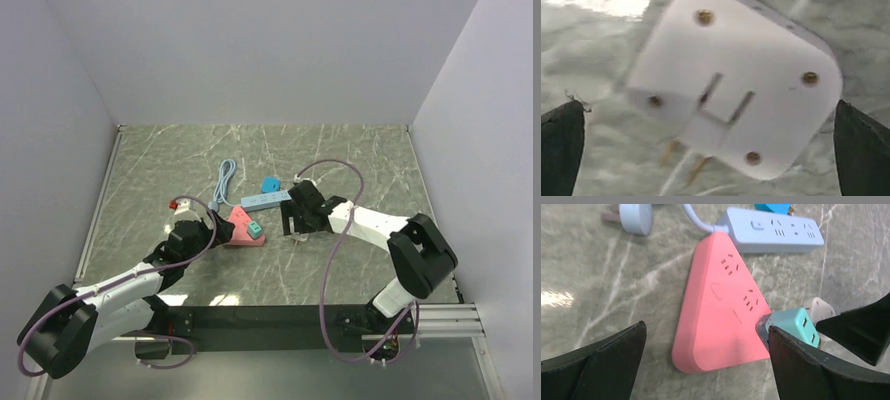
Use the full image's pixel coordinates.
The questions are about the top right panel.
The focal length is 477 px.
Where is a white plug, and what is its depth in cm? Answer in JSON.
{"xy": [736, 82], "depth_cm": 15.9}
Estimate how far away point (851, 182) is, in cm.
12.7
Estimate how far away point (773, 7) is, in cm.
16.5
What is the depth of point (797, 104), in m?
0.159
